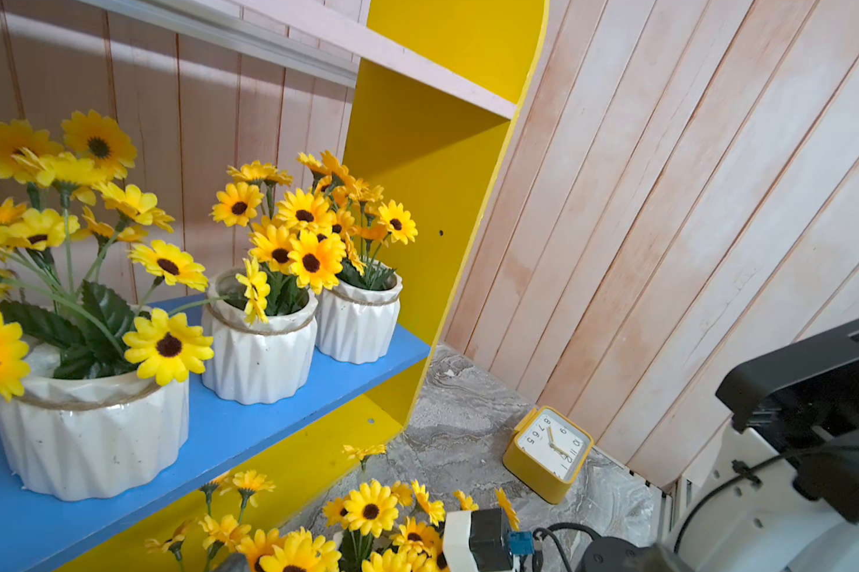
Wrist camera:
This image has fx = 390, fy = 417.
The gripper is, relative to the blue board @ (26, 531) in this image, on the right.
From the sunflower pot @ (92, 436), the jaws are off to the right as seen in the photo.
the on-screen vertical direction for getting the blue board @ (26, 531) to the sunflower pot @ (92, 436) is up
